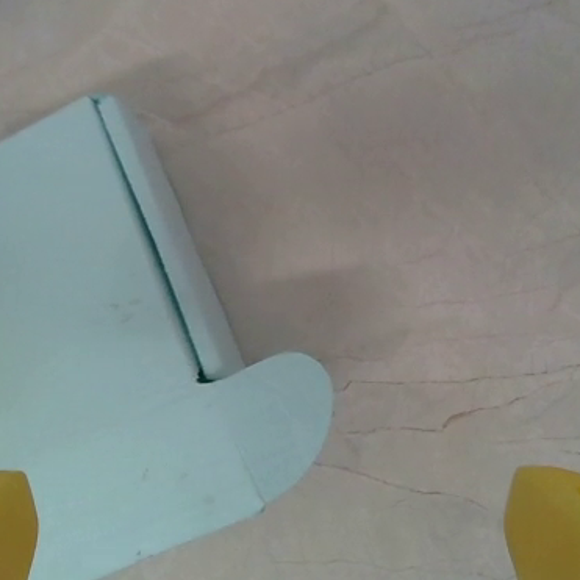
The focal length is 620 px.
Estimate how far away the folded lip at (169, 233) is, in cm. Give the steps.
True size ≈ 9.7 cm
Endpoints: (116, 99), (226, 375)
Apparent size = √((226 − 116)² + (375 − 99)²) = 297 px
Distance = focal length × true size ÷ apparent size = 620 × 9.7 ÷ 297 = 20.2 cm
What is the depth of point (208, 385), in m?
0.179
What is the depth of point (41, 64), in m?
0.255
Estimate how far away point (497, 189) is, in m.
0.213
